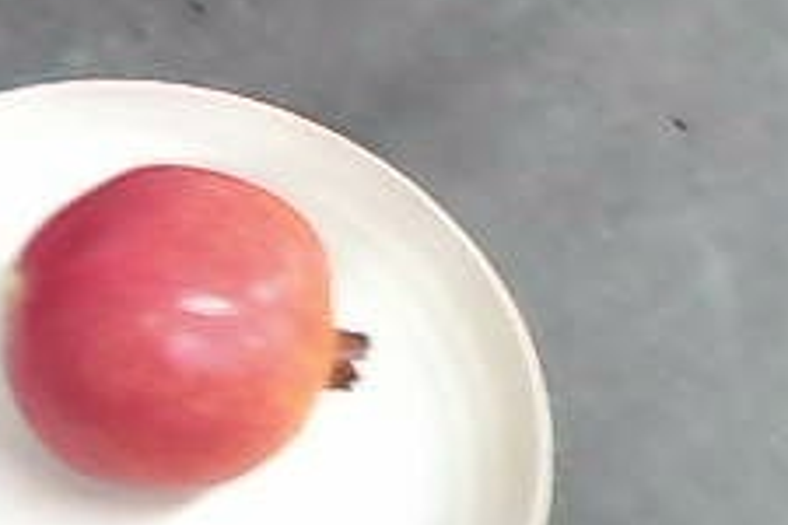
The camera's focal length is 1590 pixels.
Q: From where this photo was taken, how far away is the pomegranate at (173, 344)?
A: About 36.2 cm from the camera.
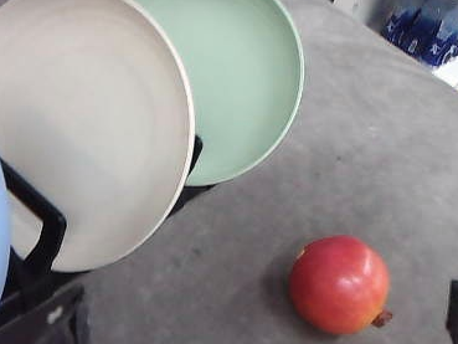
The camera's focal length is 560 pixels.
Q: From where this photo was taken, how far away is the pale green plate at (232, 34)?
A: About 53.8 cm from the camera.
